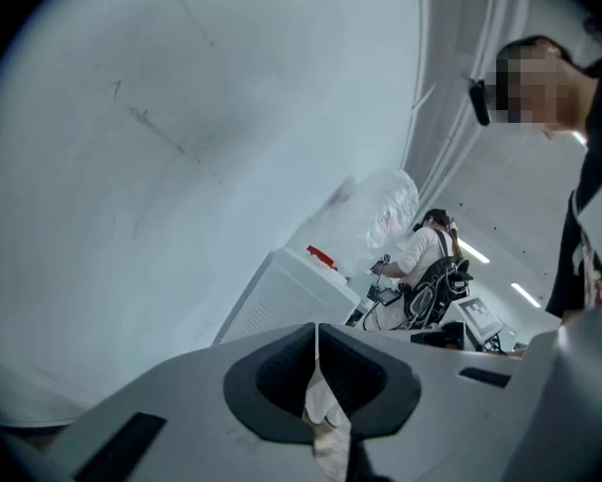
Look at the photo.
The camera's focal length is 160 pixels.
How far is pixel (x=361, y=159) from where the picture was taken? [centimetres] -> Depth: 61.7 centimetres.
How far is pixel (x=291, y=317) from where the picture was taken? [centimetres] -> Depth: 39.2 centimetres.
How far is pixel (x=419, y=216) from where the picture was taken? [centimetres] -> Depth: 251.4 centimetres.
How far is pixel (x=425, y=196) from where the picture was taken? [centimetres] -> Depth: 199.7 centimetres.
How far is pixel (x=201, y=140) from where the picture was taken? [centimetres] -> Depth: 18.0 centimetres.
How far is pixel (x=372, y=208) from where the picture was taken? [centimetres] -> Depth: 51.0 centimetres.
